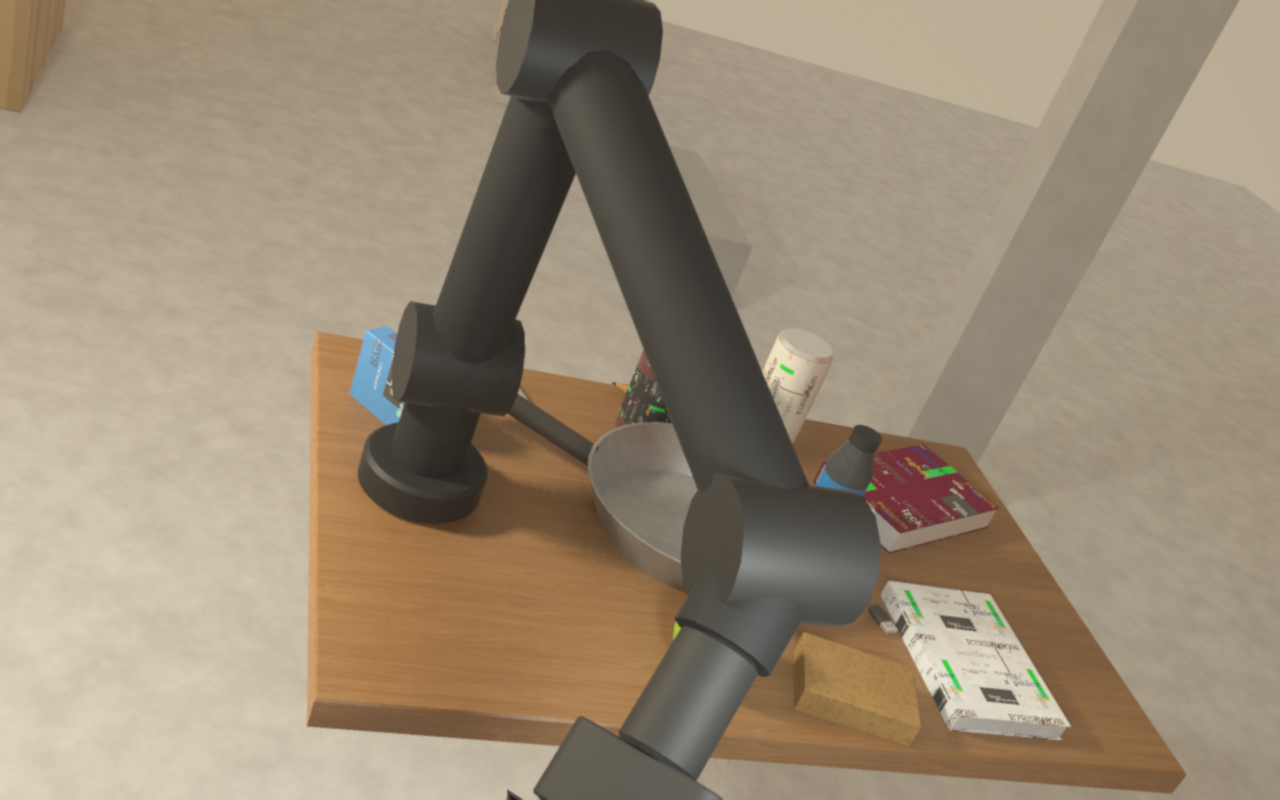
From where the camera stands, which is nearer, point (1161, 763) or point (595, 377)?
point (1161, 763)

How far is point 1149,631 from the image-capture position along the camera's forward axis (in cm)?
271.8

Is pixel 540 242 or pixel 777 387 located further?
pixel 777 387

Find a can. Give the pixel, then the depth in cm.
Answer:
(796, 374), 141.6 cm

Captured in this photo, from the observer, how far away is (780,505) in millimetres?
776

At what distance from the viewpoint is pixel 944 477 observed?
148.0 centimetres

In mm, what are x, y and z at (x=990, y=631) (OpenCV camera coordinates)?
(341, 225, 1267)

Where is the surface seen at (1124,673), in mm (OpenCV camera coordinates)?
(949, 536, 2554)

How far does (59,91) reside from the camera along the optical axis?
3.14 metres

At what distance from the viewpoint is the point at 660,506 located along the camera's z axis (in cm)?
128.6

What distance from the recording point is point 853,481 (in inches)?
50.47

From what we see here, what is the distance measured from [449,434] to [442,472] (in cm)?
4.2

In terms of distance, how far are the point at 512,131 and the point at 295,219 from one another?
2.17 m

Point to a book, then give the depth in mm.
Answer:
[922, 499], 1421 mm

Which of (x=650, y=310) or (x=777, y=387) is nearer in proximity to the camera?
(x=650, y=310)

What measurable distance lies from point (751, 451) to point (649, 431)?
535 mm

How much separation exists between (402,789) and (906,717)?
0.88 meters

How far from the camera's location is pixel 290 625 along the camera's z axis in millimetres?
1924

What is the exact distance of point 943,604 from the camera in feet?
4.20
